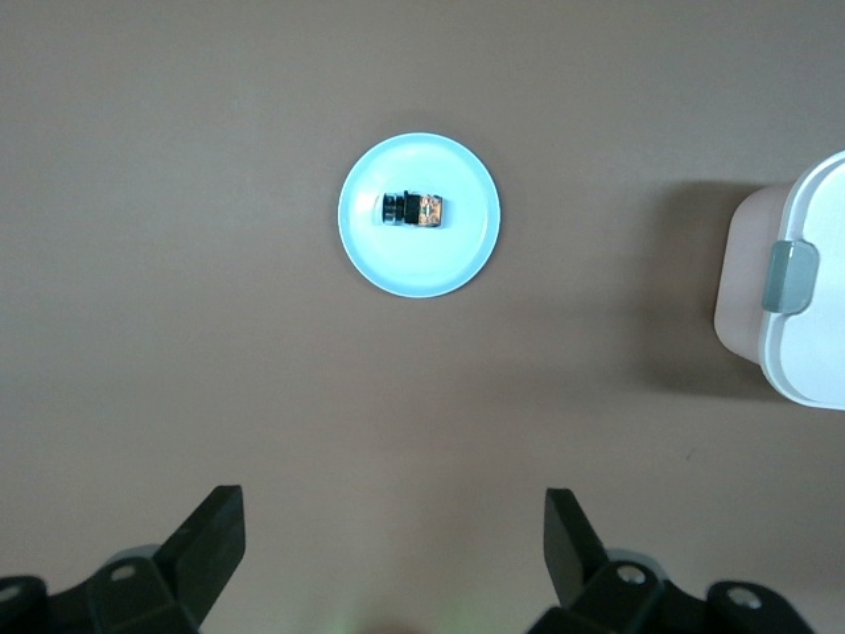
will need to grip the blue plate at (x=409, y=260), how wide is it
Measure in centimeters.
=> about 18.6 centimeters
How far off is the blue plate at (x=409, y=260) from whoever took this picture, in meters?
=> about 0.607 meters
